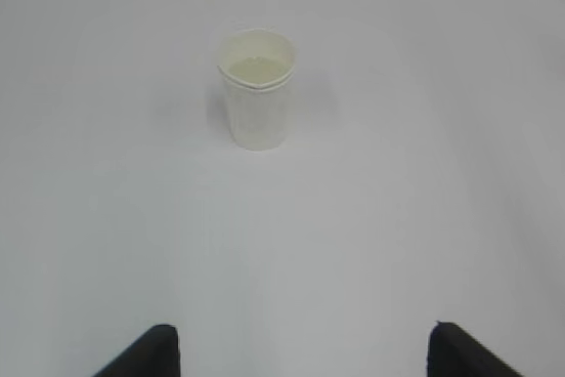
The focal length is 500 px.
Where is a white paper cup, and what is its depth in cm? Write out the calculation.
Pixel: (257, 101)
Opposite edges: (246, 148), (260, 30)
Apparent size = sqrt((260 - 246)**2 + (148 - 30)**2) = 119 px
Physical size ~ 10.2 cm
Distance = focal length * physical size / apparent size = 500 * 10.2 / 119 = 42.9 cm
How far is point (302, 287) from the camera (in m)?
0.389
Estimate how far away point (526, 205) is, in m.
0.449
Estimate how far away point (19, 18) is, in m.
0.566
